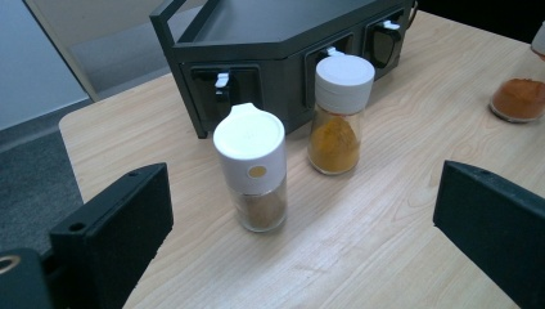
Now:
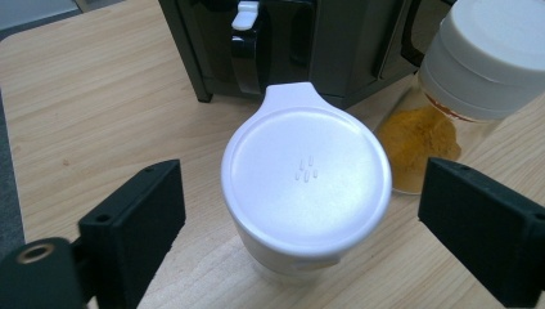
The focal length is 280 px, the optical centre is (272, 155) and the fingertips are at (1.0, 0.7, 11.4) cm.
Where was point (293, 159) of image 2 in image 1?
[244, 132]
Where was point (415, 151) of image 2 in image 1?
[332, 144]
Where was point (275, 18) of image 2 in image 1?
[240, 81]
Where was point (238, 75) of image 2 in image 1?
[221, 113]
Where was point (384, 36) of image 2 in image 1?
[302, 83]
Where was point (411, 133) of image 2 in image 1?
[328, 134]
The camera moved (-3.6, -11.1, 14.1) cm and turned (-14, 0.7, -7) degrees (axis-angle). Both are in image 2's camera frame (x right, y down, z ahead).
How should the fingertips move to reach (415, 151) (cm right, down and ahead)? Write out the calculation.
In image 1: (332, 144)
Lens distortion: small
With the camera's turn undone = (332, 144) rotated by (14, -0.7, 7) degrees = (336, 81)
Shift in x = 336 - 415 = -79 px
Pixels from centre = 336 - 272 = 64 px
Depth = (focal length · move right - pixels from centre · move ahead) / shift = (280 · (-3.6) - 64 · 14.1) / (-79) = (-1008 - 902.4) / (-79) = -1910.4 / (-79) = 24.2 cm
Right of the camera = (x - centre x) · depth / focal length = (415 - 272) · 24.2 / 280 = 12.4 cm
Down from the camera = (y - centre y) · depth / focal length = (151 - 155) · 24.2 / 280 = -0.3 cm
Offset = (right, down, depth) - fingertips = (12.4, -0.3, 24.2) - (1.0, 0.7, 11.4) = (11.4, -1.0, 12.8) cm
Would closing now pinch that exact spot? no
